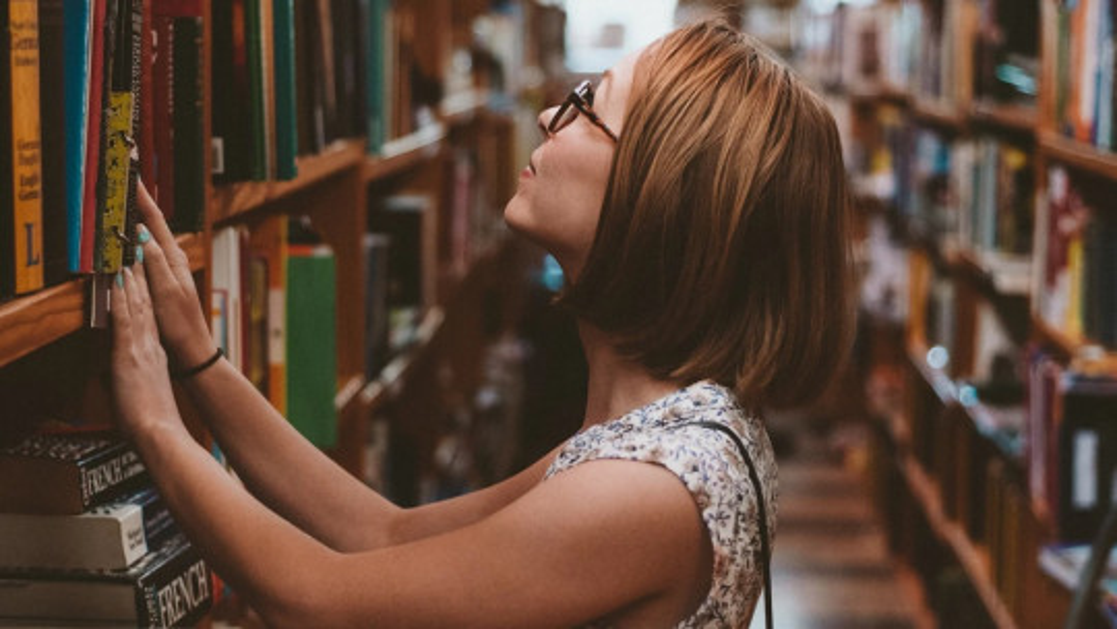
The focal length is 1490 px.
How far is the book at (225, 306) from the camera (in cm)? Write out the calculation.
Edge pixels: (228, 226), (231, 363)
Physical size ≈ 15.3 cm
Apparent size = √((231 − 228)² + (363 − 226)²) = 137 px
Depth = focal length × physical size / apparent size = 1490 × 15.3 / 137 = 166.4 cm
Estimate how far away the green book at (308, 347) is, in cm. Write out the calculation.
Edge pixels: (311, 245), (311, 441)
Physical size ≈ 26.2 cm
Apparent size = 441 − 245 = 196 px
Depth = focal length × physical size / apparent size = 1490 × 26.2 / 196 = 199.2 cm
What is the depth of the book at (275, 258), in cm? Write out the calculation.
Edge pixels: (272, 215), (272, 403)
Physical size ≈ 24.2 cm
Apparent size = 403 − 215 = 188 px
Depth = focal length × physical size / apparent size = 1490 × 24.2 / 188 = 191.8 cm
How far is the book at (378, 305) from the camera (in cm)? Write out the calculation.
Edge pixels: (376, 232), (376, 375)
Physical size ≈ 25.8 cm
Apparent size = 375 − 232 = 143 px
Depth = focal length × physical size / apparent size = 1490 × 25.8 / 143 = 268.8 cm
